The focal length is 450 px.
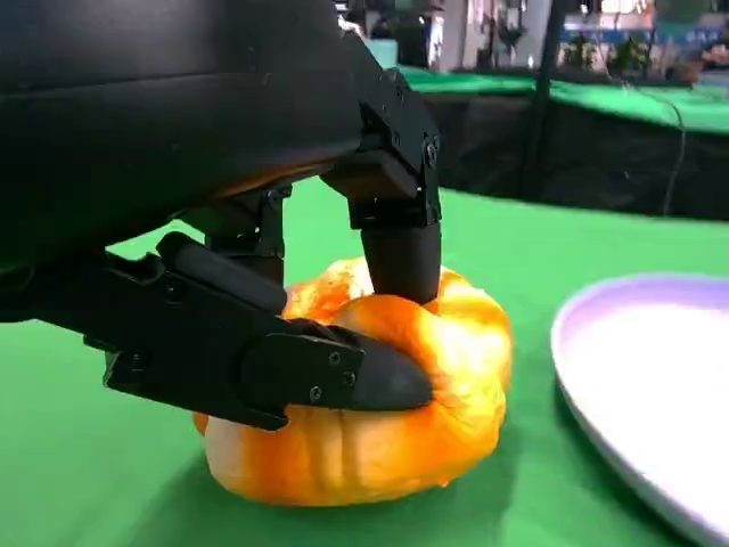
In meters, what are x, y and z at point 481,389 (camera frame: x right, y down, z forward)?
(0.032, 0.033, 0.129)

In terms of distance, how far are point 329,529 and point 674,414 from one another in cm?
14.4

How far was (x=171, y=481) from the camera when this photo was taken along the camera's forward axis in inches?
6.02

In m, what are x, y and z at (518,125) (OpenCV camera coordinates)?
(0.271, -0.274, 0.818)

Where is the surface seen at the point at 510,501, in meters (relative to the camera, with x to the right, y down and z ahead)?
(0.046, 0.075, 0.147)

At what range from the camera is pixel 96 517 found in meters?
0.14

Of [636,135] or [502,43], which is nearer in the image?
[636,135]

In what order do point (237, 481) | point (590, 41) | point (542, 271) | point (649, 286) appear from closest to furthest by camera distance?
1. point (237, 481)
2. point (649, 286)
3. point (542, 271)
4. point (590, 41)

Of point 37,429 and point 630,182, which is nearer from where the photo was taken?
point 37,429

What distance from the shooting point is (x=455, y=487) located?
0.15 m

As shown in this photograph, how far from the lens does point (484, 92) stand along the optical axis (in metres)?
0.84

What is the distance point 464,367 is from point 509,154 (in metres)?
0.80

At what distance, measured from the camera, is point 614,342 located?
218 millimetres

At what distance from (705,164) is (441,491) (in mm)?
810

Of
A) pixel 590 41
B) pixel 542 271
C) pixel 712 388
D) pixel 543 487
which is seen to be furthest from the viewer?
pixel 590 41

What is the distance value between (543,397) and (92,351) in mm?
219

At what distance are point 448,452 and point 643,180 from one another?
2.662 ft

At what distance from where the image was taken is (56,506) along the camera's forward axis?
0.14 m

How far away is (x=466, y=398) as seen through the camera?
0.12m

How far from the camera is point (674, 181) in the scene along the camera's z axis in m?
0.75

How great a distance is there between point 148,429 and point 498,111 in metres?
0.81

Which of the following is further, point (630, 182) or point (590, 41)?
point (590, 41)

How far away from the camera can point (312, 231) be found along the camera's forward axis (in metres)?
0.41
